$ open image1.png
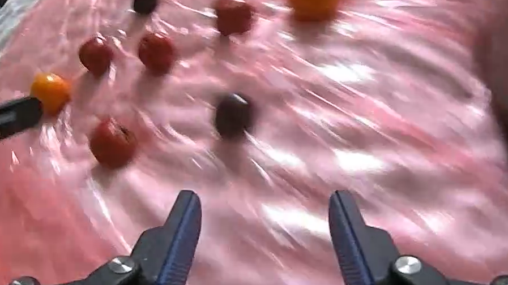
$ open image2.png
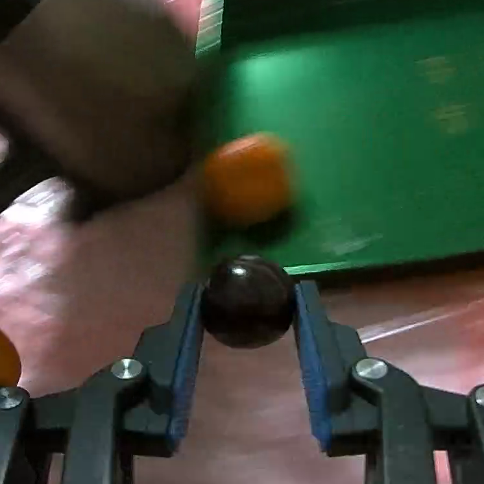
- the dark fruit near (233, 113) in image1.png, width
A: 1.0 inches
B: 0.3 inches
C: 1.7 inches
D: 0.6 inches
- A
